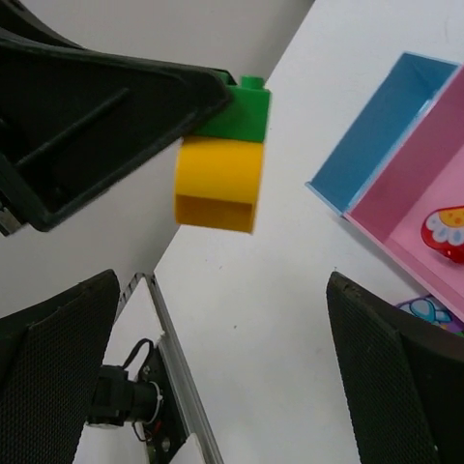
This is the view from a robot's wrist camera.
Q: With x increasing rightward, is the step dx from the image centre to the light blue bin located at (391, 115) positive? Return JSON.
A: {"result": "yes"}
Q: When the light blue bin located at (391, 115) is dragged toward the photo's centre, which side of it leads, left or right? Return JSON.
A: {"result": "left"}
